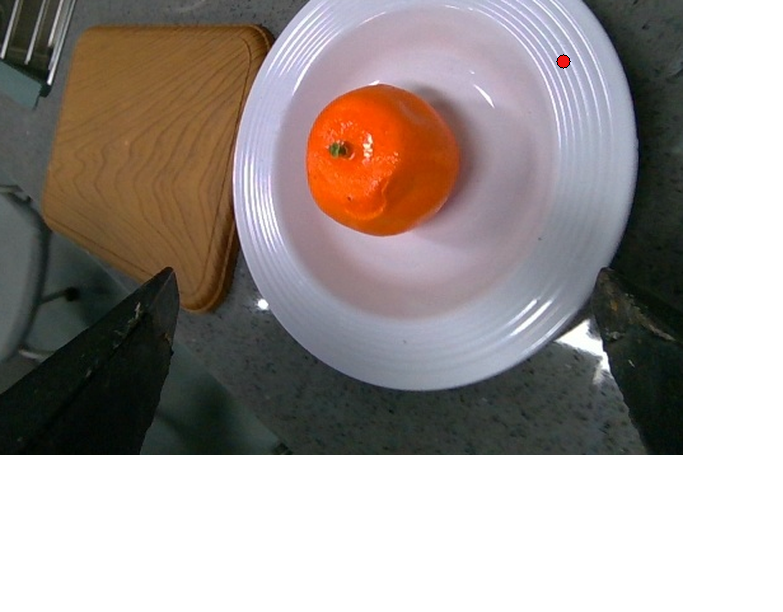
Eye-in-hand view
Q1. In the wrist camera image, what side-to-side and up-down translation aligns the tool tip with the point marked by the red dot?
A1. 3.4 inches to the right, 0.1 inches up

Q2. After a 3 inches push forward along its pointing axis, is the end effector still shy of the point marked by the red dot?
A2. yes

